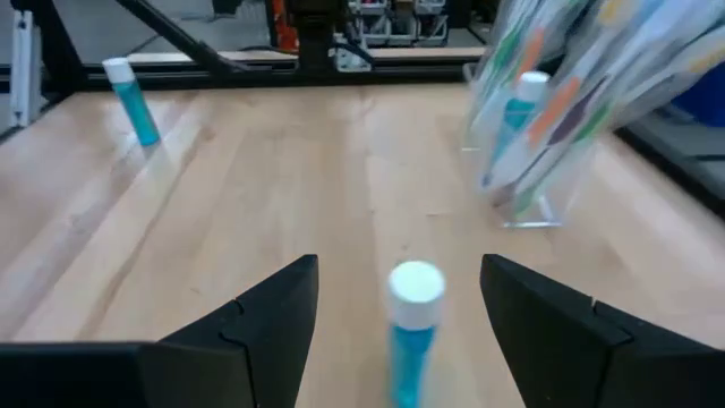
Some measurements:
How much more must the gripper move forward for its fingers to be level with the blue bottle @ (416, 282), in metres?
0.034 m
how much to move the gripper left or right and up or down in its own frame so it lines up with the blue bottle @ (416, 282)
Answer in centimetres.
1.1 cm to the right and 2.7 cm down
